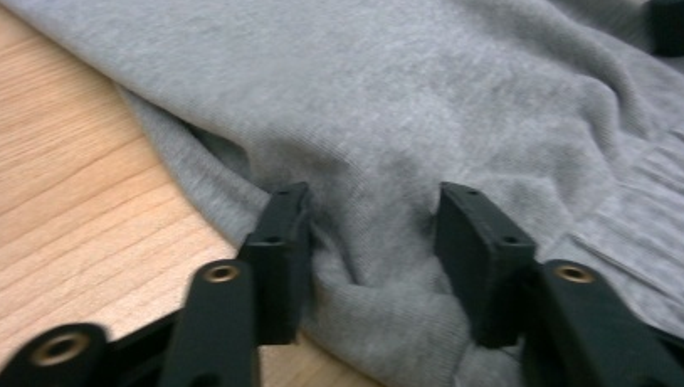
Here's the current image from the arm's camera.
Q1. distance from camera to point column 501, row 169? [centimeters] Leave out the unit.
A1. 11.6

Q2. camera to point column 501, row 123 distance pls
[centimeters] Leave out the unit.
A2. 13.1

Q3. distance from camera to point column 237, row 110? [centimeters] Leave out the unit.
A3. 10.7

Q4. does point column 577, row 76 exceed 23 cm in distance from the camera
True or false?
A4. false

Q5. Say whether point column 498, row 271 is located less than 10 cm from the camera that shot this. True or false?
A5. true

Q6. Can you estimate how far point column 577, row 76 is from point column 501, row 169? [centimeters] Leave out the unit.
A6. 7.1

